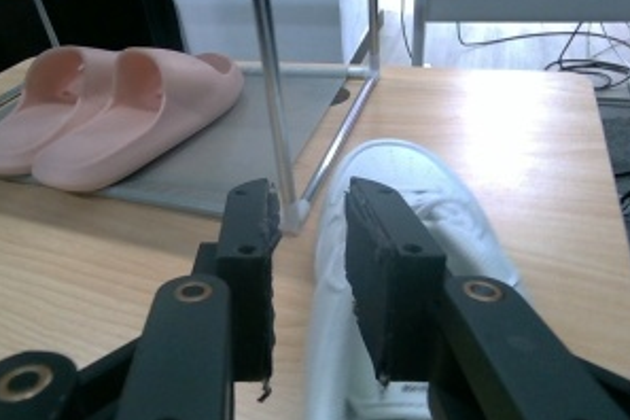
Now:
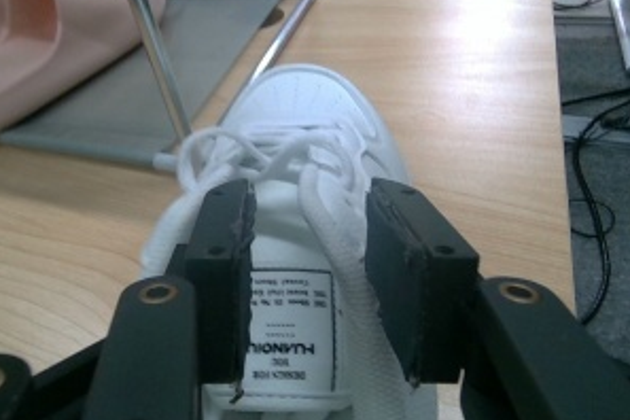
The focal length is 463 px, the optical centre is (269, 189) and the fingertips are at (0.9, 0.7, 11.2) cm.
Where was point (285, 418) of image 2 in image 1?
out of view
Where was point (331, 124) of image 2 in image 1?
[437, 189]
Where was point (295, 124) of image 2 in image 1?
[407, 188]
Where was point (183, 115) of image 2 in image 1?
[290, 176]
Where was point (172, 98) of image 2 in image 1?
[284, 161]
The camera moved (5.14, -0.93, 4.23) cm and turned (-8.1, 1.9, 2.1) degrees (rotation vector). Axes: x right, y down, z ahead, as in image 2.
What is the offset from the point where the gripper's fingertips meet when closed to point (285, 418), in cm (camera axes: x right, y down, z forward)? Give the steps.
Same point in image 1: out of view, so can't triangulate
Estimated depth ~ 14.4 cm
Right of the camera = (x - centre x) * depth / focal length = (285 - 269) * 14.4 / 463 = 0.5 cm
Down from the camera = (y - centre y) * depth / focal length = (418 - 189) * 14.4 / 463 = 7.1 cm
From the fingertips = (right, down, depth) - fingertips = (0.5, 7.1, 14.4) - (0.9, 0.7, 11.2) = (-0.4, 6.4, 3.2) cm
Is that point where the fingertips would close? no
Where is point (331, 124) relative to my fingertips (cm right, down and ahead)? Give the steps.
Same point in image 1: (437, 189)
Lens distortion: small
Corrected for the turn = (437, 189) rotated by (8.1, -1.9, -2.1) degrees = (420, 118)
Parallax in x = 420 - 331 = 89 px
Pixels from centre = 420 - 269 = 151 px
Depth = (focal length * move right - pixels from centre * move ahead) / parallax = (463 * 5.14 - 151 * 4.23) / 89 = (2379.82 - 638.73) / 89 = 1741.09 / 89 = 19.6 cm
Right of the camera = (x - centre x) * depth / focal length = (331 - 269) * 19.6 / 463 = 2.6 cm
Down from the camera = (y - centre y) * depth / focal length = (124 - 189) * 19.6 / 463 = -2.8 cm
From the fingertips = (right, down, depth) - fingertips = (2.6, -2.8, 19.6) - (0.9, 0.7, 11.2) = (1.7, -3.5, 8.4) cm
Is that point where the fingertips would close? no
